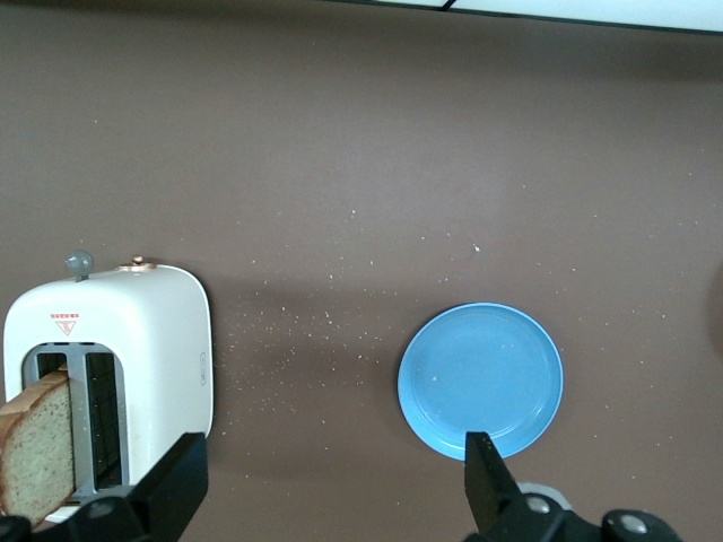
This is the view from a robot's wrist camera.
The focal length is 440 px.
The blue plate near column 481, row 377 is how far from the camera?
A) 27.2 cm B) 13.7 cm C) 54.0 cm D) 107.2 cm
C

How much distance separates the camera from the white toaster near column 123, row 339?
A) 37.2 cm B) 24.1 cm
A

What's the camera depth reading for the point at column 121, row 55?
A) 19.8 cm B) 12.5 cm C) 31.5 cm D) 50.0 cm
D

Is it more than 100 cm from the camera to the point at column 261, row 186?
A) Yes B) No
B

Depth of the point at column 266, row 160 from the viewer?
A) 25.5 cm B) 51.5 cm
B

